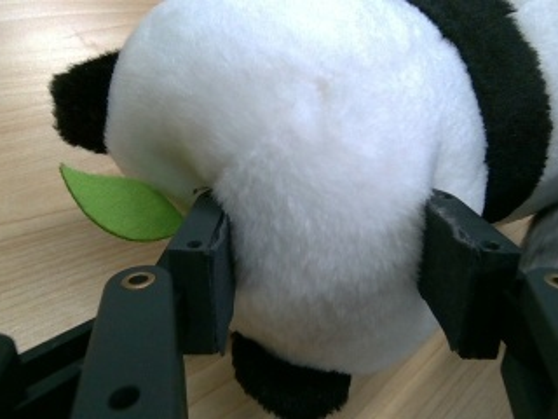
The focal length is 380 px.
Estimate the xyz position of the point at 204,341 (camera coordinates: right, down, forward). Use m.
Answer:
(-0.015, 0.027, 0.077)

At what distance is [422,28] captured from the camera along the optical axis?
0.10m

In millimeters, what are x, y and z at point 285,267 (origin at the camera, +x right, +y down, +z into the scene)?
(1, 13, 86)

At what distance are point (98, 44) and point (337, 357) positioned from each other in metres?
0.22

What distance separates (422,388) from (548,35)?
142 mm

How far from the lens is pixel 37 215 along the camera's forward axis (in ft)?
0.51

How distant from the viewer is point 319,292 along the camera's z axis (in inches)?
3.39

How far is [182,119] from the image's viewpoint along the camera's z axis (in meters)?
0.10

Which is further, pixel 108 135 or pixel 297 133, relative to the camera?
pixel 108 135

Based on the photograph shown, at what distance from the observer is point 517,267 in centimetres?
6.8

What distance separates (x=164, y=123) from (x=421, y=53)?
0.243 ft

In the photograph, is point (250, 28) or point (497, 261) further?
point (250, 28)

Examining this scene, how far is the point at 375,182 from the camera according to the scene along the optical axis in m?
0.08

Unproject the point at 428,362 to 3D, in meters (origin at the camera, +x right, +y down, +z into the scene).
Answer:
(0.069, 0.070, 0.172)

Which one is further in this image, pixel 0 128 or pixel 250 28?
pixel 0 128

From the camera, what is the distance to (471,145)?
112 millimetres

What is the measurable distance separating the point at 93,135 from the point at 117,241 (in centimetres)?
5.1

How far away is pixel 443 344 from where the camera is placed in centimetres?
18.0

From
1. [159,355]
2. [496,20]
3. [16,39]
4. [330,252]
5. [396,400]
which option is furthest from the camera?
[16,39]

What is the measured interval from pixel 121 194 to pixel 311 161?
0.07 meters

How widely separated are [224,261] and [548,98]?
110 millimetres

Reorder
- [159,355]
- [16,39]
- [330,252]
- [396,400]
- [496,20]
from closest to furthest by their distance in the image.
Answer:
1. [159,355]
2. [330,252]
3. [496,20]
4. [396,400]
5. [16,39]

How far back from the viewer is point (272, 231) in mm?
85
